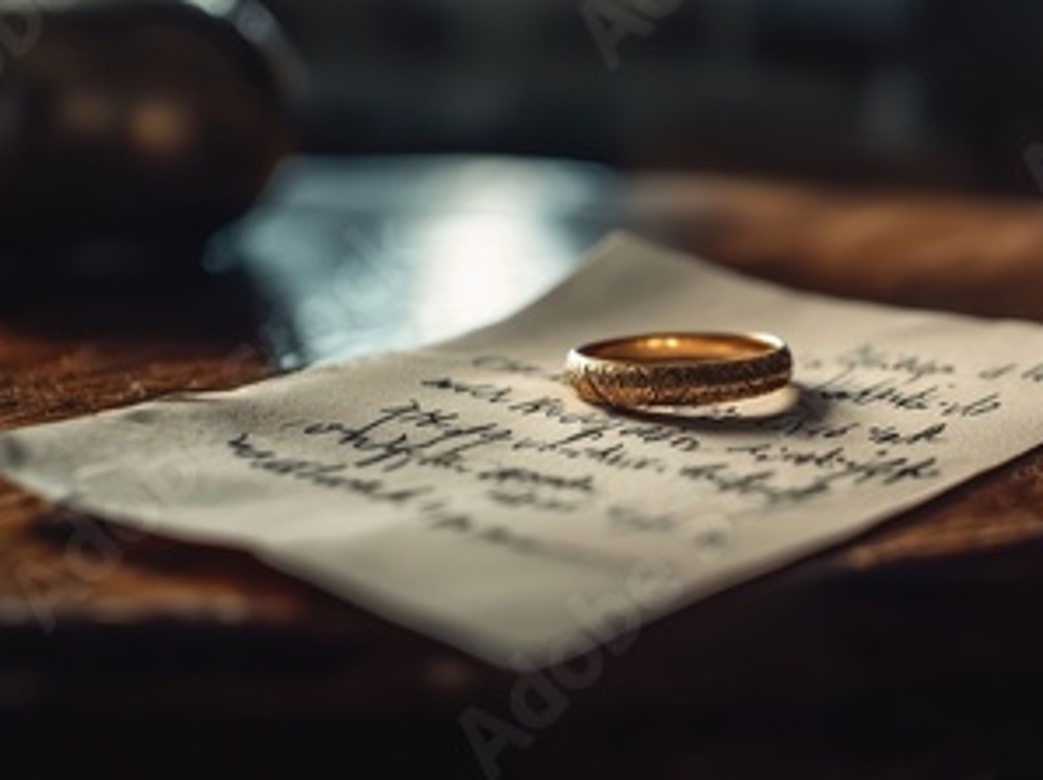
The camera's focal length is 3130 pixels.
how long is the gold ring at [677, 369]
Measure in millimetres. Approx. 22 mm
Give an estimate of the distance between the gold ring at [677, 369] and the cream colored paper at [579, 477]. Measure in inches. Approx. 1 in
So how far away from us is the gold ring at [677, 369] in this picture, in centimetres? Approx. 30 cm
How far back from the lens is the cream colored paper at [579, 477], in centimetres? Approx. 27 cm
